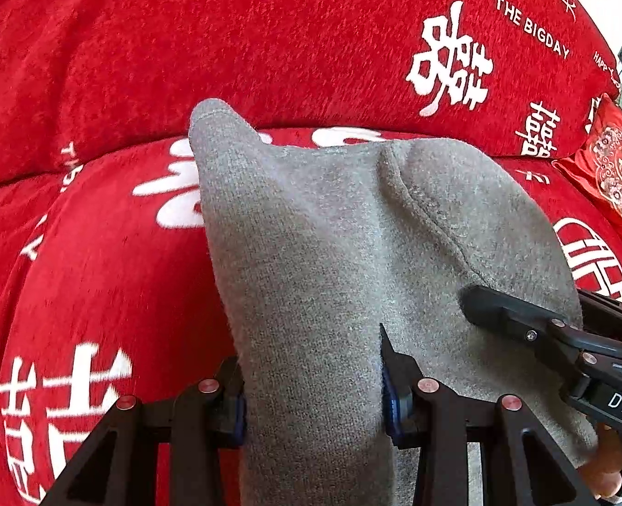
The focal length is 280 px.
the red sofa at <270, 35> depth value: 10.0 inches
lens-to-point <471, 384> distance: 4.2 inches
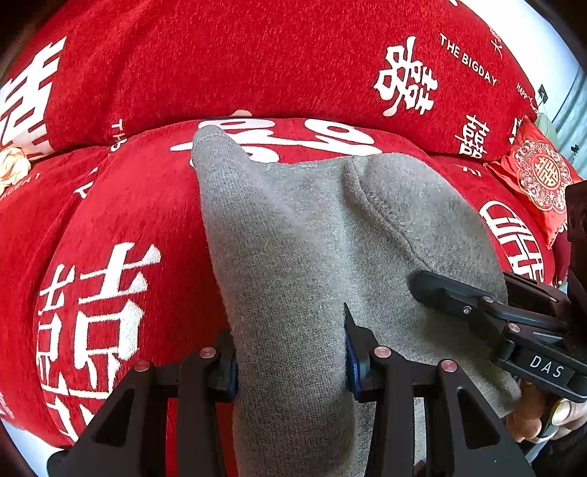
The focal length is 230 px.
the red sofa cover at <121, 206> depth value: 7.7 inches
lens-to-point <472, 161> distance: 20.5 inches
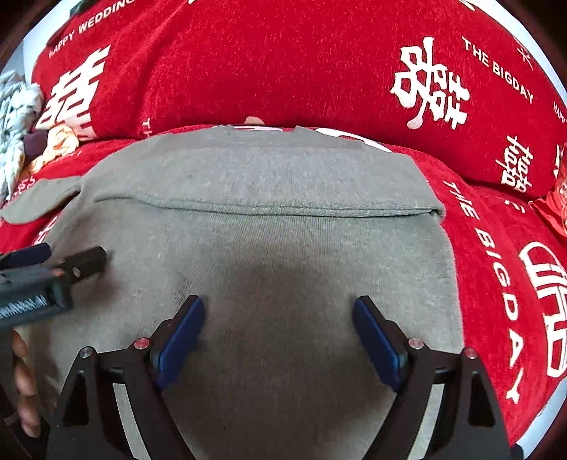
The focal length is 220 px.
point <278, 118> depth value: 13.9 inches
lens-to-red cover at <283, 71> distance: 11.0 inches
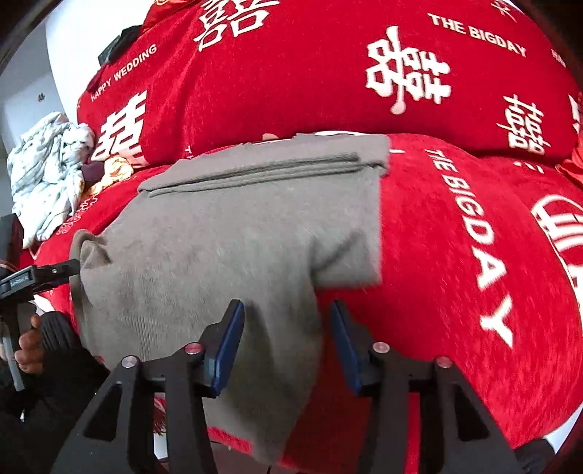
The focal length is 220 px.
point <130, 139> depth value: 21.5 inches
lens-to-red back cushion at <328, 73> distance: 13.5 inches
